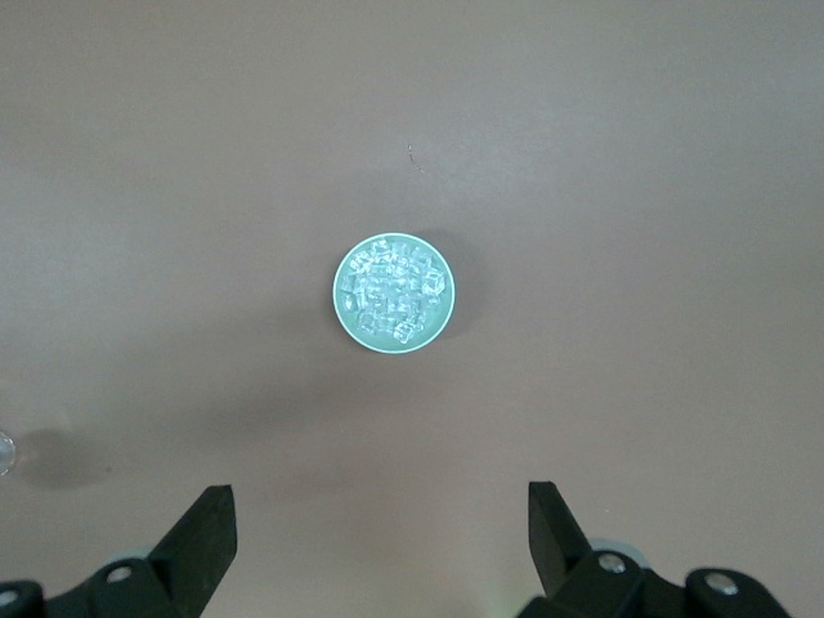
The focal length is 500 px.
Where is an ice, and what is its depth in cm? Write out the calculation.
Position in the image: (394, 294)
Opposite edges: (375, 335), (406, 243)
Size in the image = √((406 - 375)² + (335 - 243)²) = 97 px
Actual size ≈ 11.2 cm
Distance = focal length × actual size / size in the image = 500 × 11.2 / 97 = 57.7 cm
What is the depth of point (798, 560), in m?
0.678
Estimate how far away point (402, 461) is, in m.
0.641
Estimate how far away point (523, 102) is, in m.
0.567
